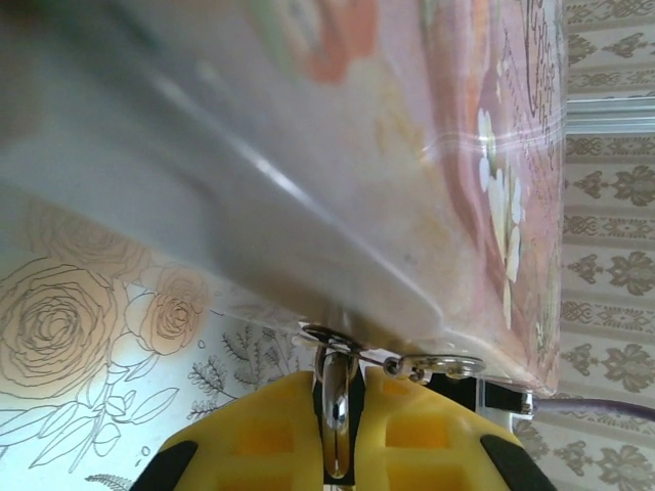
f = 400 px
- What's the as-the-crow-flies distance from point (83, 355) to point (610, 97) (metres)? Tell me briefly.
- Straight-line distance, point (83, 355) to point (610, 97): 0.788 m.
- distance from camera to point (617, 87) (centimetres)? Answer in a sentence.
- The distance between the lens and point (617, 87) is 61.0 cm.
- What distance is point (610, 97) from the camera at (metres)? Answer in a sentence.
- The distance from the camera to point (610, 97) is 0.637 m.
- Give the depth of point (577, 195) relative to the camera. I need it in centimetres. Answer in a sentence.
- From the lens, point (577, 195) is about 65.6 cm away.
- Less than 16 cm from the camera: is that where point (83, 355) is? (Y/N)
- Y
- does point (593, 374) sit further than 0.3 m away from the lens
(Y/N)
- Y
